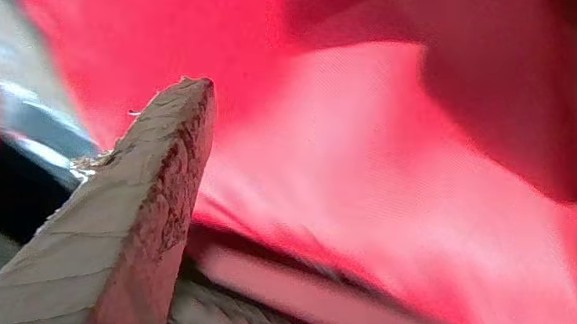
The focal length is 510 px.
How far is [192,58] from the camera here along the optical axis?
0.265 meters

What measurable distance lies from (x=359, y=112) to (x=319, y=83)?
23 millimetres

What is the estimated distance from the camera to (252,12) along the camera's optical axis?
22.8cm

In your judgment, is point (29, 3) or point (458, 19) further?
point (29, 3)

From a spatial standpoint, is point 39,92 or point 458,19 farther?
point 39,92

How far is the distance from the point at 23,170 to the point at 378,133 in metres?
0.669

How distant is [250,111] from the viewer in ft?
0.797

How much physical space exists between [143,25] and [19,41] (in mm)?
177

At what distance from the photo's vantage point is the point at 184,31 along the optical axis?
0.264m

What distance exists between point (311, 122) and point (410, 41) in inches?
2.44

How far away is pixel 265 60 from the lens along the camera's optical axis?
23.0 cm

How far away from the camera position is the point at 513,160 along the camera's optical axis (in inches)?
6.43

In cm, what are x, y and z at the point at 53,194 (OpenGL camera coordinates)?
(-31.2, -4.2, -73.8)

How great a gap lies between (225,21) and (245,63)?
2.2 cm

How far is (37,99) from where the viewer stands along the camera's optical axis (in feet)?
1.599

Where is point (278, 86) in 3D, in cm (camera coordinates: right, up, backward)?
(-0.4, 3.4, -22.9)

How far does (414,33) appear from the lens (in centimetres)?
17.5

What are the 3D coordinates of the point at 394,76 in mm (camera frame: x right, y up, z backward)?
(41, 33, -188)

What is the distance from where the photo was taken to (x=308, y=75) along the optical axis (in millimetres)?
216
